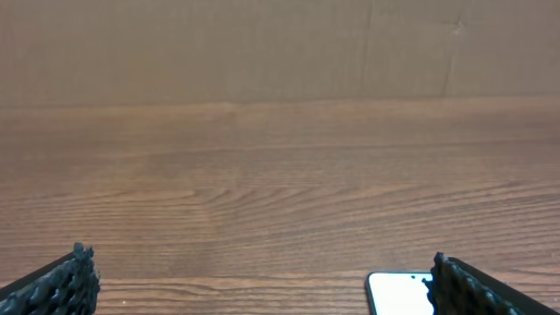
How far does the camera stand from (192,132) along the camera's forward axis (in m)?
0.522

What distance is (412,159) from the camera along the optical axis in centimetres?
45.3

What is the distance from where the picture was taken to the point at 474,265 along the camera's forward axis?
31.1cm

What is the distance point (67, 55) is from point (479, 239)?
636 mm

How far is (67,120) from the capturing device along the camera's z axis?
56.4cm

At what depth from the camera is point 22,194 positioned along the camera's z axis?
0.396 meters

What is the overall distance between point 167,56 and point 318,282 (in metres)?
0.445

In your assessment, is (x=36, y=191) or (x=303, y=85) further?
(x=303, y=85)

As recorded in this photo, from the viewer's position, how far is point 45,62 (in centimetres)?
57.1

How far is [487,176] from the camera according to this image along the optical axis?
422 millimetres

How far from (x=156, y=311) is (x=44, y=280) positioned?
0.738ft

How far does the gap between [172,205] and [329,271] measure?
18.0 centimetres

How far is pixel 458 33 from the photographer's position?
1.885 feet

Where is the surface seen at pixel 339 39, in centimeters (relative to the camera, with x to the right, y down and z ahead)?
(9.6, -19.1, 57.2)

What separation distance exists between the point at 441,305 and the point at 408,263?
0.236 m

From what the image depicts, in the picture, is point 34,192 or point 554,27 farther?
point 554,27

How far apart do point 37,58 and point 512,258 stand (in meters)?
0.706

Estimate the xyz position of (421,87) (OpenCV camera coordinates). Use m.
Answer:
(0.244, -0.121, 0.619)

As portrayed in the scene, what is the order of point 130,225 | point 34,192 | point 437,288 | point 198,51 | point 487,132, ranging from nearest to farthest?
point 437,288 → point 130,225 → point 34,192 → point 487,132 → point 198,51

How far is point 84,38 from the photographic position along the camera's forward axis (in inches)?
21.82

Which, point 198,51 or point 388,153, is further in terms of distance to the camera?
point 198,51

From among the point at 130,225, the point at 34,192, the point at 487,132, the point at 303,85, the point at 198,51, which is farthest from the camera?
the point at 303,85

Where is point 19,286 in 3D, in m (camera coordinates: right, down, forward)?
(-0.052, 0.026, 0.069)
